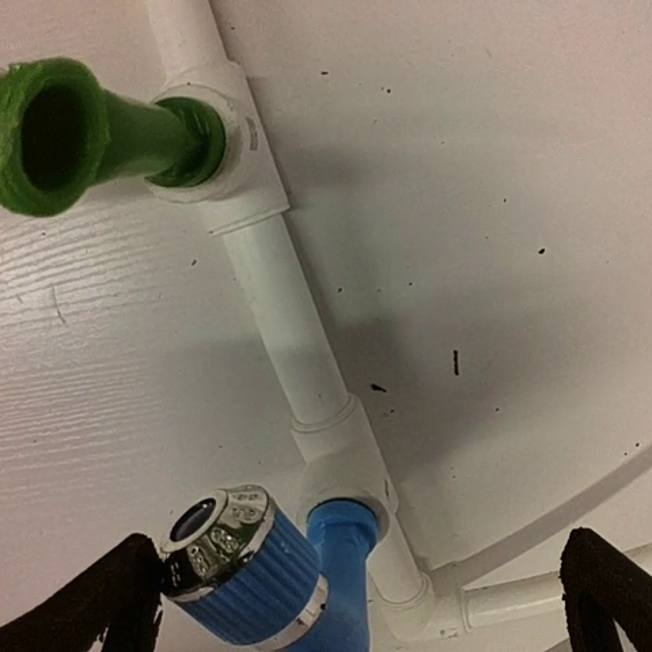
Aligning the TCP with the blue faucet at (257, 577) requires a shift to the left.
